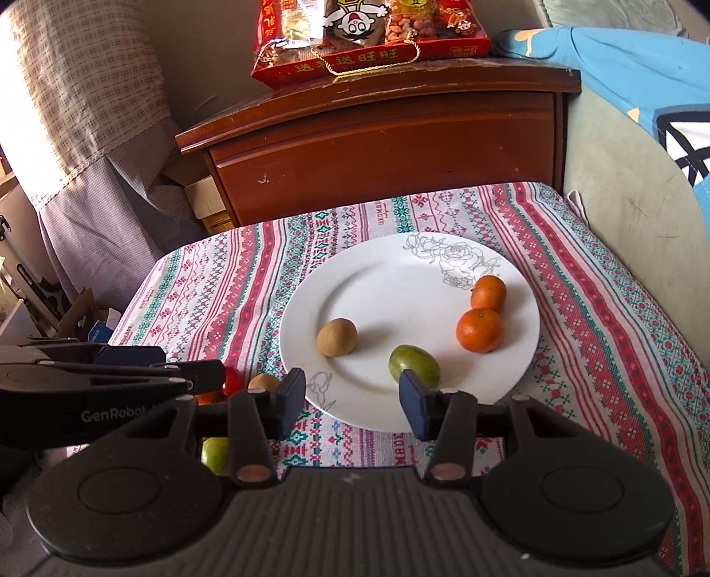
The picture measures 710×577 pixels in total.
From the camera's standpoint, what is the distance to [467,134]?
1.089 feet

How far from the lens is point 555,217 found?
312mm

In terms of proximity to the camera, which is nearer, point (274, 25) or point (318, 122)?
point (318, 122)

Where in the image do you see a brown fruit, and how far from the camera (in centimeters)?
[337, 337], 23.5 centimeters

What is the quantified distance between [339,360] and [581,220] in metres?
0.326

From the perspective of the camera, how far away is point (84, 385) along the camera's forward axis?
0.078 meters

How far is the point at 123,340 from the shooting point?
331 millimetres

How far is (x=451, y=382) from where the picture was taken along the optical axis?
0.207m

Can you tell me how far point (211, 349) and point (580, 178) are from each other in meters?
0.456

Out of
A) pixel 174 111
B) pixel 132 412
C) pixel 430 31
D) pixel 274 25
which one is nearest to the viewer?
pixel 132 412

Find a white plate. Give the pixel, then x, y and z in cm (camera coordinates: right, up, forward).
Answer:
[381,284], at (2.8, 1.3, 29.9)

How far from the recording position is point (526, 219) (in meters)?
0.325

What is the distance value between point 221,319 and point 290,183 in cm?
19.3

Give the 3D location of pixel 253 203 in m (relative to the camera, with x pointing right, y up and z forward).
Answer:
(-0.130, 0.128, 0.419)

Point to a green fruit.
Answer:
(413,365)

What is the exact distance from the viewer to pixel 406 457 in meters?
0.181

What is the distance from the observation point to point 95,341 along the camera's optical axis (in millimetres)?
463

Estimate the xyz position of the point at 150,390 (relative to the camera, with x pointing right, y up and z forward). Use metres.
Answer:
(-0.072, -0.033, 0.099)

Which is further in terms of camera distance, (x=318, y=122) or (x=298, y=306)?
(x=318, y=122)

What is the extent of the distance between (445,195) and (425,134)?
0.077 metres
